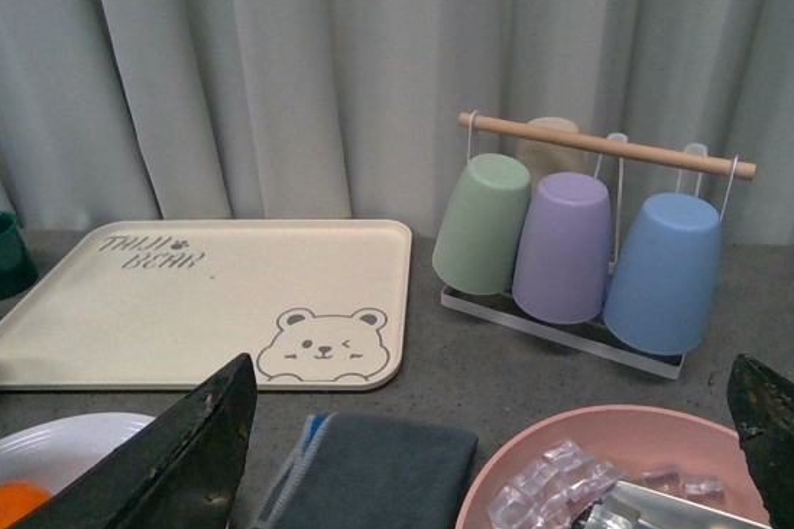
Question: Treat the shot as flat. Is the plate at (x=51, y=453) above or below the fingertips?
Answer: below

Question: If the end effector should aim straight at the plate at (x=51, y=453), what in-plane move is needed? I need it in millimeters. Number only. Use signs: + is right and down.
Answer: (-283, 268)

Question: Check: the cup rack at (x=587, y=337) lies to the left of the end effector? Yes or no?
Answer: no

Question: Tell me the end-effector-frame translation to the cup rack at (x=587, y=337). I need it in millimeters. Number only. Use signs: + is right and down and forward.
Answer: (128, 262, 324)

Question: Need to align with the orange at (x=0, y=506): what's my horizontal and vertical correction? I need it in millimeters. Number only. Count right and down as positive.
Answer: (-282, 258)

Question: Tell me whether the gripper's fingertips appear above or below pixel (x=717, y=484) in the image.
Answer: above

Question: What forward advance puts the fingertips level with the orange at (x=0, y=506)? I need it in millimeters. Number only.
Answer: 152

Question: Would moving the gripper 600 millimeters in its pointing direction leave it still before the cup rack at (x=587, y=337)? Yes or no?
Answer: no

